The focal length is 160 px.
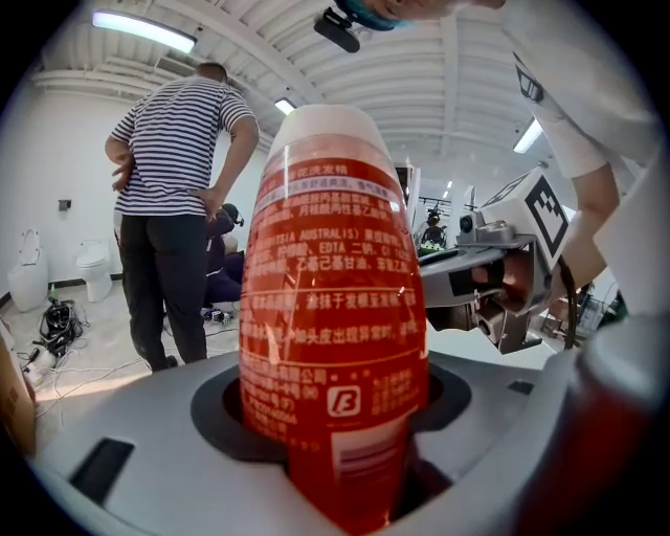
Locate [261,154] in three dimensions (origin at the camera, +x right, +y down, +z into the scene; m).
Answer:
(-1.546, -2.385, 2.715)

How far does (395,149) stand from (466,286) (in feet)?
12.147

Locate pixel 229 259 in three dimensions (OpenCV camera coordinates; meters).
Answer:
(-1.265, -0.105, 1.694)

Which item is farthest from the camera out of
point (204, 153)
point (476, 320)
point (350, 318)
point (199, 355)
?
point (199, 355)

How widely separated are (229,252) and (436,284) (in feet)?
8.194

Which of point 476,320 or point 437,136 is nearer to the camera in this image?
point 476,320

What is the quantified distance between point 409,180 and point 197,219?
411.0cm

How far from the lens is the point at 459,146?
1.893m

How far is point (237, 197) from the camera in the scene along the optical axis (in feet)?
8.516

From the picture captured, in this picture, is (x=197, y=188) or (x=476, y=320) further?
(x=197, y=188)

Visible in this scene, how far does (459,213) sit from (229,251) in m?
3.898

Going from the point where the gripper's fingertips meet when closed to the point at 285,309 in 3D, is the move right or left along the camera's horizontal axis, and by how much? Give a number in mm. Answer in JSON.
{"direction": "left", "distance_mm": 23}

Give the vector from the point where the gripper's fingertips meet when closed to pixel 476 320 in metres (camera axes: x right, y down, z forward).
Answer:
(0.143, 0.003, 0.020)

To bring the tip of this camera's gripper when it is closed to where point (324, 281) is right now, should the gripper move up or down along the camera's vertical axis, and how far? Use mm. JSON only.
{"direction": "up", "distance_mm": 50}

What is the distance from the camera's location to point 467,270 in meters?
0.097

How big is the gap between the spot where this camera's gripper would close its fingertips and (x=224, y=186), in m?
0.657

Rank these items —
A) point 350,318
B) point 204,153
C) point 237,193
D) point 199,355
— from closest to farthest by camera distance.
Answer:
point 350,318 < point 204,153 < point 199,355 < point 237,193

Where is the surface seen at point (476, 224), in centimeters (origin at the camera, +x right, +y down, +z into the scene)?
(13.2, -4.1, 11.5)

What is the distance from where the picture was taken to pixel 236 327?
1213mm

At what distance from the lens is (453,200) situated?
2423 millimetres

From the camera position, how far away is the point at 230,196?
2486 mm

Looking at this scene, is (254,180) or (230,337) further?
(254,180)

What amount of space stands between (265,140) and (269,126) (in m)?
0.367

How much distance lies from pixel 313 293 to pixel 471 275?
120 millimetres

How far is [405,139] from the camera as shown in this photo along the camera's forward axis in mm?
2284

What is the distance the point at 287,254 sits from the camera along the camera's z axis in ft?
0.157

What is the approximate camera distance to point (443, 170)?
254.6cm
